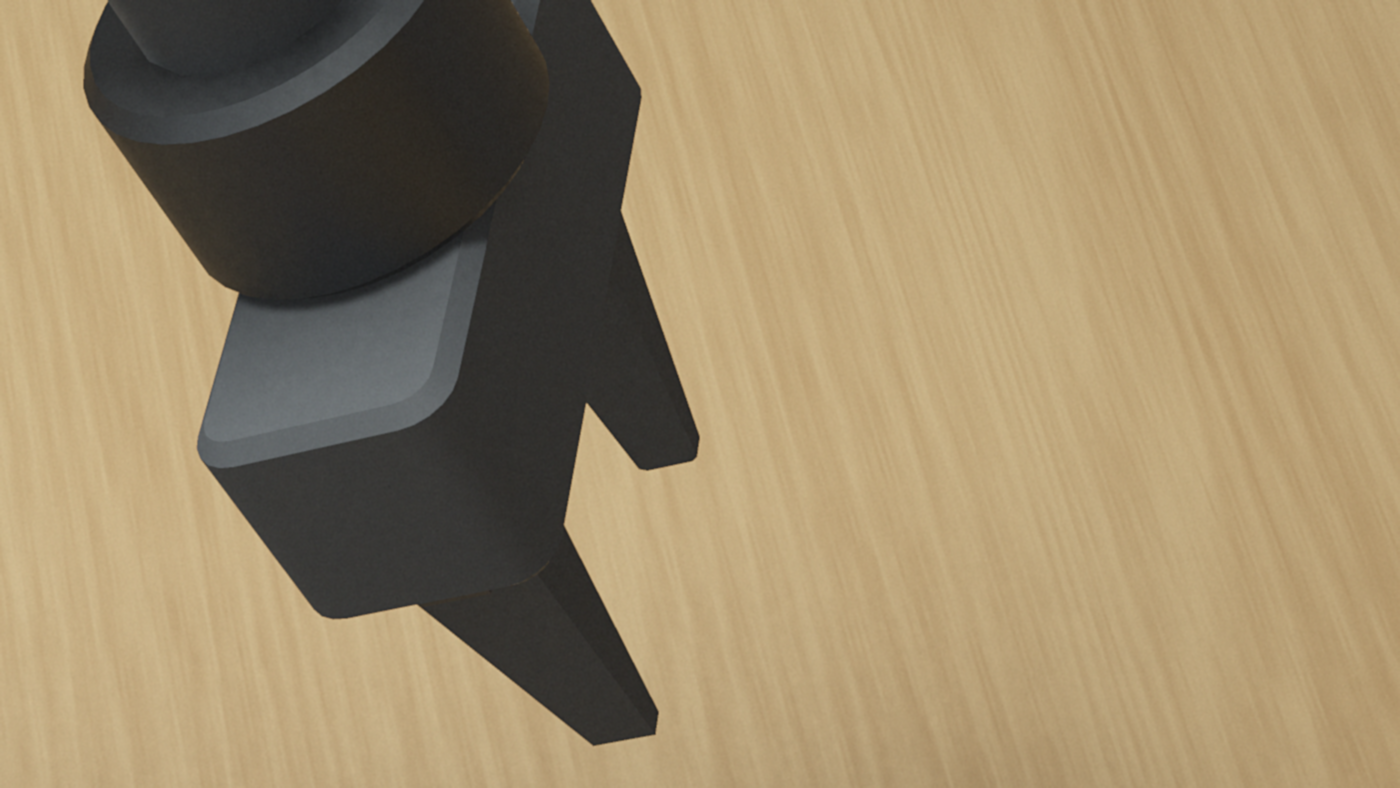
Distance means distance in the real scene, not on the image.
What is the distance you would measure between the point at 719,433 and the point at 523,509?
15.57 inches

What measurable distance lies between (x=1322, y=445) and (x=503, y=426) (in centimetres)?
43.7

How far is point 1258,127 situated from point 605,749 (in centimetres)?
26.7

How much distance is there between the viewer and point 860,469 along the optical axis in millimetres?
935

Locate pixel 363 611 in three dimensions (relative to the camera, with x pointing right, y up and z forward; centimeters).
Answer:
(-5.5, -3.5, 56.3)

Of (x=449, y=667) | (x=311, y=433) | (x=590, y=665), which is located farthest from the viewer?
(x=449, y=667)

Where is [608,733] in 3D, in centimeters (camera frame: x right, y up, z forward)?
(-1.6, -6.1, 62.0)

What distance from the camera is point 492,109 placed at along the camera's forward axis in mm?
547

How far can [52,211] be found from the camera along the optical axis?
987 millimetres

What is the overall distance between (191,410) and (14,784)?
0.12m

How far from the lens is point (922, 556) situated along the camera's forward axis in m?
0.92

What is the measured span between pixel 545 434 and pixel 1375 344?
44.5cm

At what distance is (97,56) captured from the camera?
554 millimetres

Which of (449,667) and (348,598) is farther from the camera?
(449,667)

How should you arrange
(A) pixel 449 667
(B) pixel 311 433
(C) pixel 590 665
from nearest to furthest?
1. (B) pixel 311 433
2. (C) pixel 590 665
3. (A) pixel 449 667

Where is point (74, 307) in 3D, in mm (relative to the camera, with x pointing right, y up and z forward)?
(-174, 24, 969)

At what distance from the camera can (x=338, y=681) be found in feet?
2.97

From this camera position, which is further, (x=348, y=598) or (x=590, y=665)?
(x=590, y=665)

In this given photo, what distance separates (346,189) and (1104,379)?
1.455ft

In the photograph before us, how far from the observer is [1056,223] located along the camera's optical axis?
3.199 ft

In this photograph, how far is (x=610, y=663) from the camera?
1.974 feet

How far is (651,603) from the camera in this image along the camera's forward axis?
0.92m

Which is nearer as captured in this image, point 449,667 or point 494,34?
point 494,34
